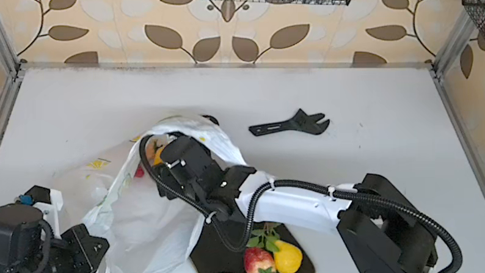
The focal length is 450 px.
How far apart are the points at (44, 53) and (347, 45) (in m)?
0.83
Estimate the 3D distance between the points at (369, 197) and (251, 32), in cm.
69.5
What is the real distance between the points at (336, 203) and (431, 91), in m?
0.79
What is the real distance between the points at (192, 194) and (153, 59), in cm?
59.6
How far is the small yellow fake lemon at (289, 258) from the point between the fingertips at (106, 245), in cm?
34.9
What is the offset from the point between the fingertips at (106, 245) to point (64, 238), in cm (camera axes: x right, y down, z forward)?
-3.8, -3.7, -9.2
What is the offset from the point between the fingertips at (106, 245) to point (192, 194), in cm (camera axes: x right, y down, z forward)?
13.3, -7.3, 3.5
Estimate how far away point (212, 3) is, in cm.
111.3
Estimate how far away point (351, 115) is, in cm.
112.6
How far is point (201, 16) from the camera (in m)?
1.14
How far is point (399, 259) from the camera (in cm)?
51.6
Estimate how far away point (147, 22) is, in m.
1.16
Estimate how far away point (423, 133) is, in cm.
109.2
